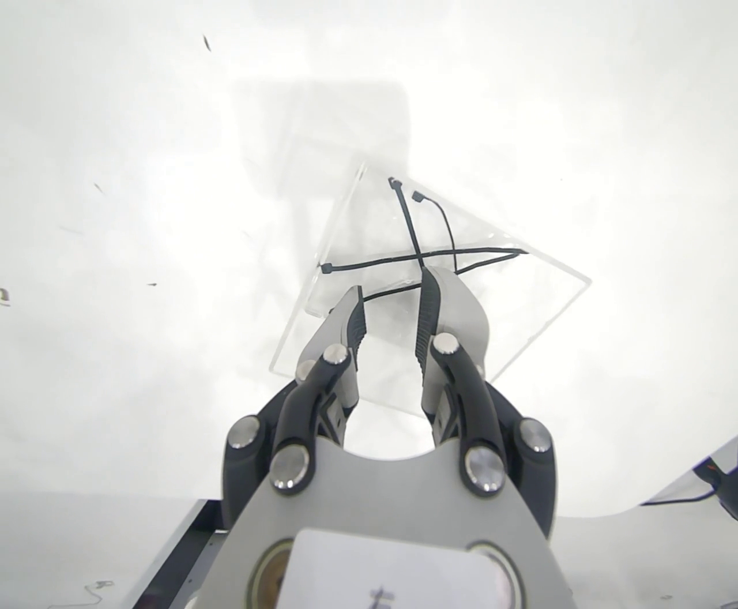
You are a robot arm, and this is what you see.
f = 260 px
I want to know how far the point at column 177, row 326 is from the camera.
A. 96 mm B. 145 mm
B
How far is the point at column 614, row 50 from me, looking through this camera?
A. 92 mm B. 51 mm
A
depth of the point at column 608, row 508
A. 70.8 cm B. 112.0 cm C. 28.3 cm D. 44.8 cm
C
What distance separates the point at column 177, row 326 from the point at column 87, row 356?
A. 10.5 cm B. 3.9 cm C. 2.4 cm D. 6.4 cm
D
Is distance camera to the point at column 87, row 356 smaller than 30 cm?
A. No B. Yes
B
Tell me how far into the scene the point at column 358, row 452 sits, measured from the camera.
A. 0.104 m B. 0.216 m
B
